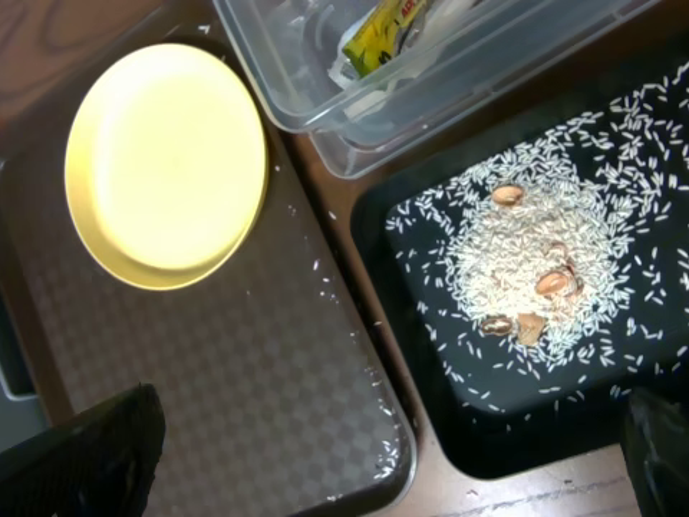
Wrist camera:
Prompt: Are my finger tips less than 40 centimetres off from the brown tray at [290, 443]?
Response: Yes.

